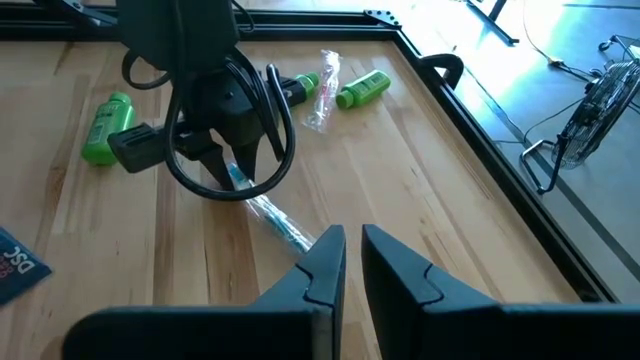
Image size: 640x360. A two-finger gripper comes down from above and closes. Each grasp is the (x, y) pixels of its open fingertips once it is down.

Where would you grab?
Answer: [[334, 87], [366, 116]]

